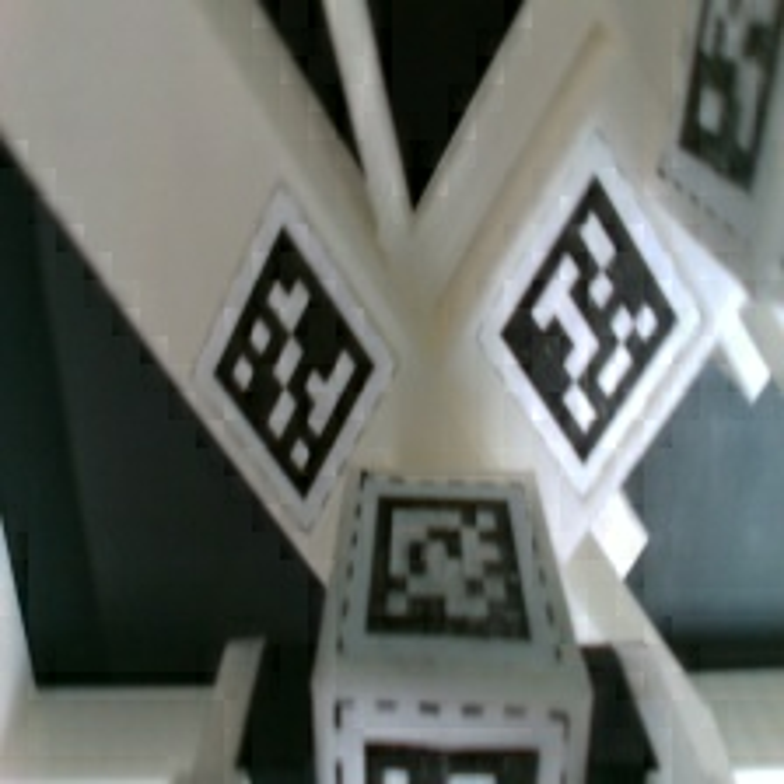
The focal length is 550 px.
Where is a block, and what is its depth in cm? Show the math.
Location: (446, 652)
Endpoints: (323, 628), (568, 628)
Span in pixels = 568 - 323 = 245 px
Real span ≈ 2.8 cm
Depth = focal length * real span / span in pixels = 550 * 2.8 / 245 = 6.3 cm
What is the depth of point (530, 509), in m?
0.077
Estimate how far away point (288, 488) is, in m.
0.104
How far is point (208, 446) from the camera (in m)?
0.209
